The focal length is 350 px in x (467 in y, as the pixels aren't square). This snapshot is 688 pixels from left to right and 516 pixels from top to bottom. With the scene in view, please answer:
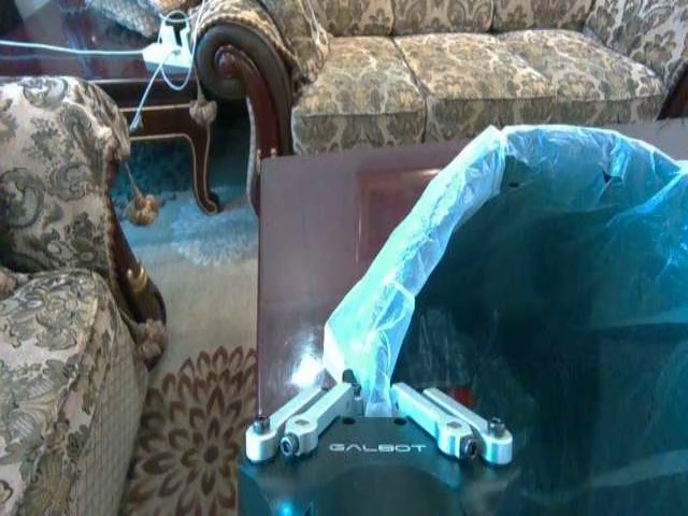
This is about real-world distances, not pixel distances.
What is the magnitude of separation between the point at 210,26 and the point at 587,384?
1.233m

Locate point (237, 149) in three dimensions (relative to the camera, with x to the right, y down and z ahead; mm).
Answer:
(-468, -342, 1437)

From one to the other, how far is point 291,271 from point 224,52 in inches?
30.11

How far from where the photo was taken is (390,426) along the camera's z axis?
0.466 ft

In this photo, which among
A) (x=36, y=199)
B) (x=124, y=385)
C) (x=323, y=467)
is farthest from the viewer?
(x=124, y=385)

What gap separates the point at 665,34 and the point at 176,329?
7.106 ft

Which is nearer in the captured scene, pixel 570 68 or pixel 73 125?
pixel 73 125

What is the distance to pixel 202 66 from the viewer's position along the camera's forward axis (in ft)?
3.797

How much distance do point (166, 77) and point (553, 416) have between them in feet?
4.469

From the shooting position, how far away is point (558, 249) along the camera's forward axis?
257 millimetres

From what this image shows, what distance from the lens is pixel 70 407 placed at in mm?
614

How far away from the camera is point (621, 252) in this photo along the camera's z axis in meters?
0.236

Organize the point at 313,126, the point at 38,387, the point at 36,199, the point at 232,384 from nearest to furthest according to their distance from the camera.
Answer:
the point at 38,387, the point at 36,199, the point at 232,384, the point at 313,126

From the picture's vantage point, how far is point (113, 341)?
2.515 feet

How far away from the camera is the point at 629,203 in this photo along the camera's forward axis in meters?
0.223

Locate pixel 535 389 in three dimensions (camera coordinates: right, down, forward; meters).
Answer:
(0.158, 0.083, 0.295)

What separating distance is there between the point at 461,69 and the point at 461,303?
1.339m

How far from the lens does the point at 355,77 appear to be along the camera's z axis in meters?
1.353

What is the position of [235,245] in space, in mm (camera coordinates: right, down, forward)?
(-477, -46, 1452)

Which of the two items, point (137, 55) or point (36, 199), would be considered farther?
point (137, 55)

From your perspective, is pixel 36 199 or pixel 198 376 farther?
pixel 198 376

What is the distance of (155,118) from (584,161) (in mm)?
1402

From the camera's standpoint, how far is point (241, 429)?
1023 millimetres
